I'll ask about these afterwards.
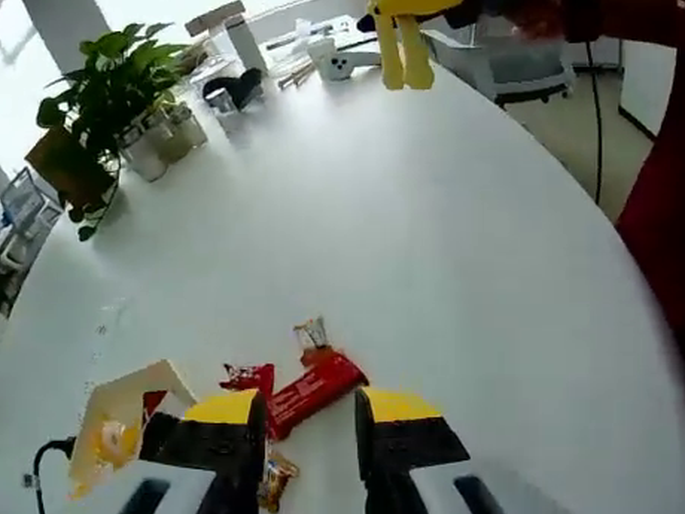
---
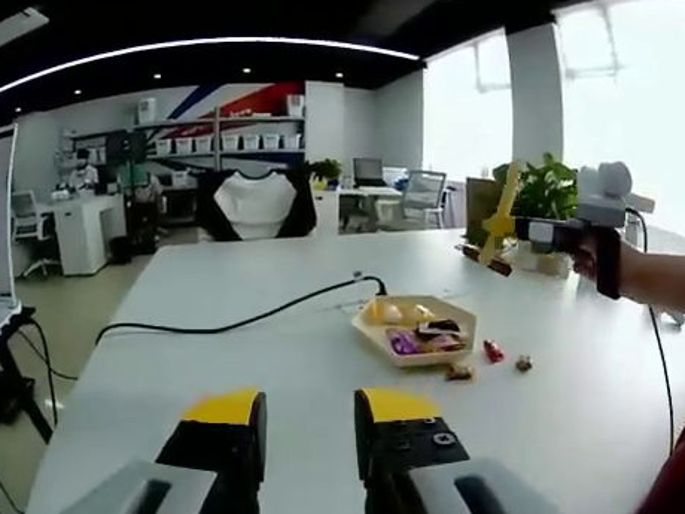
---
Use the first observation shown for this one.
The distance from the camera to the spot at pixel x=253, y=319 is 27.2 cm.
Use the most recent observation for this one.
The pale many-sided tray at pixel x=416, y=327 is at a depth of 51.2 cm.
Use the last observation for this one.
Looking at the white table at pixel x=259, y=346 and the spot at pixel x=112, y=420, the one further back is the white table at pixel x=259, y=346.
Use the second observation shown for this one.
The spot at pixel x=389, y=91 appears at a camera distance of 473.8 cm.
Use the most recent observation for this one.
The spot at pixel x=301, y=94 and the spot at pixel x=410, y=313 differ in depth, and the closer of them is the spot at pixel x=410, y=313.
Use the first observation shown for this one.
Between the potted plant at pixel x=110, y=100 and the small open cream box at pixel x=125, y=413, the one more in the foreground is the small open cream box.
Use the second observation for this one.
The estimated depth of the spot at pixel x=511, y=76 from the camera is 239.6 cm.
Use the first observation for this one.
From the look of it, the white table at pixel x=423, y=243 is 27.3 cm from the camera.
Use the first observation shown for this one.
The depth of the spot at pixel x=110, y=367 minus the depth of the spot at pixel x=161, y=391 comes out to 4.7 cm.
